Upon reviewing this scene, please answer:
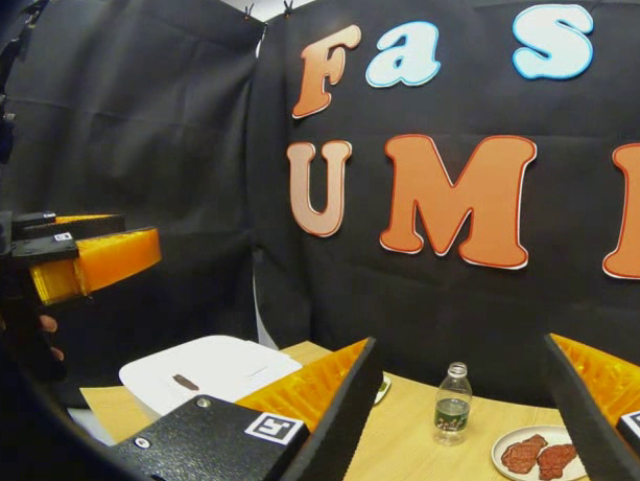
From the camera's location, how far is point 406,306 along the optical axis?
796 millimetres

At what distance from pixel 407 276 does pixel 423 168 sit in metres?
0.292

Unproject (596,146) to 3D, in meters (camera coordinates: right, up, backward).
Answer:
(0.504, 0.192, -0.443)

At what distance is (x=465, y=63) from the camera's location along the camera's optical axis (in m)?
0.615

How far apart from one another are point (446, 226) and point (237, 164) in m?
0.817

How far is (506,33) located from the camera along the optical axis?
531 millimetres

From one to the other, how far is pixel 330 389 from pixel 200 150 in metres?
1.125

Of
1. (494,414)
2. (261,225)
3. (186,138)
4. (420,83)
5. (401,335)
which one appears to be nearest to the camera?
(494,414)

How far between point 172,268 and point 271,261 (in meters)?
0.390

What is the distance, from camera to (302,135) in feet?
3.299

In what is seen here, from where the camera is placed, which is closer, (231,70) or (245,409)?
(245,409)

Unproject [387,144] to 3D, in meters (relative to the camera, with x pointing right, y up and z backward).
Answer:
(0.159, 0.264, -0.778)

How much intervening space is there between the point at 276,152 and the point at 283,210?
0.719 ft

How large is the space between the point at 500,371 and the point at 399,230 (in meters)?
0.450

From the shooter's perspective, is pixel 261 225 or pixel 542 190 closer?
pixel 542 190

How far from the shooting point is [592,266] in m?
0.479

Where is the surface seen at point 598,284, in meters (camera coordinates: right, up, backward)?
(0.510, -0.121, -0.472)

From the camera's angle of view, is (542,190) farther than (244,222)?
No

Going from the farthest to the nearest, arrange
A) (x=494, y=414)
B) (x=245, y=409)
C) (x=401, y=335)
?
(x=401, y=335) > (x=494, y=414) > (x=245, y=409)

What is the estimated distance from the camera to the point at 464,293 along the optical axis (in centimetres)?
68.2

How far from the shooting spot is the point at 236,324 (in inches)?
50.10

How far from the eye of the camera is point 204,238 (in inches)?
44.42

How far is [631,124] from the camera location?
0.383 m
